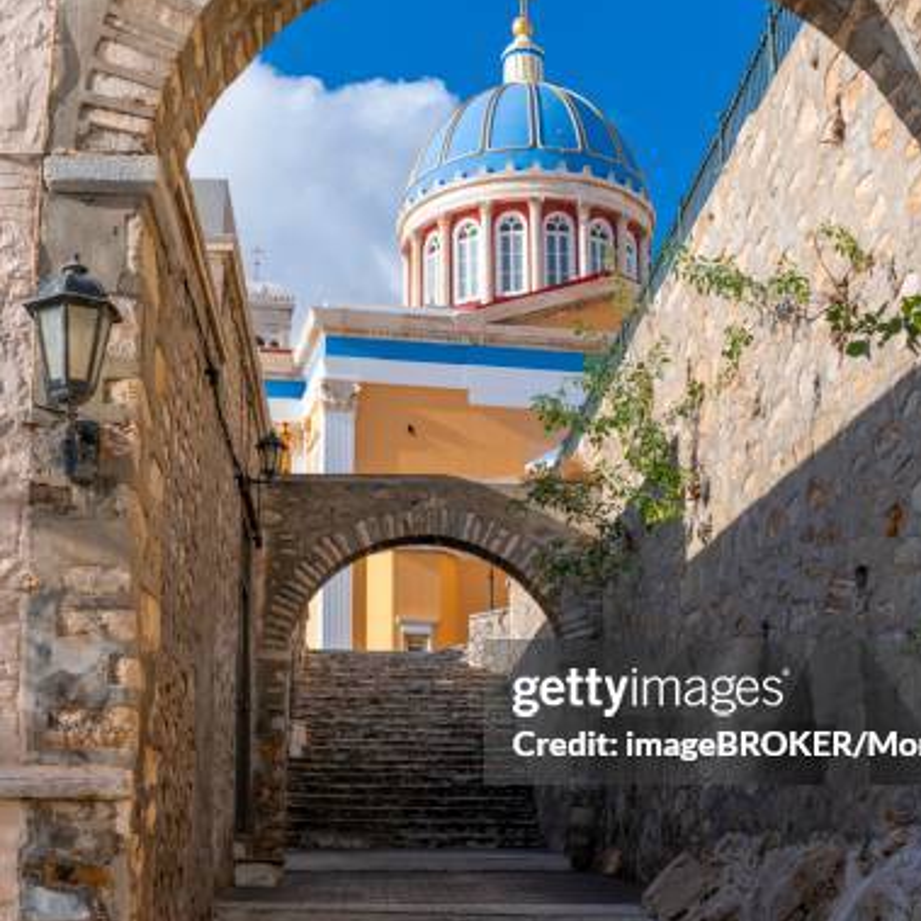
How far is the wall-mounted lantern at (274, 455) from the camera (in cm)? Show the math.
Edge pixels: (269, 431), (274, 477)
Real size ≈ 40.3 cm
Size in the image = √((274 - 269)² + (477 - 431)²) = 46 px
Focal length ≈ 1640 px
Depth = focal length · real size / size in the image = 1640 · 40.3 / 46 = 1436.8 cm
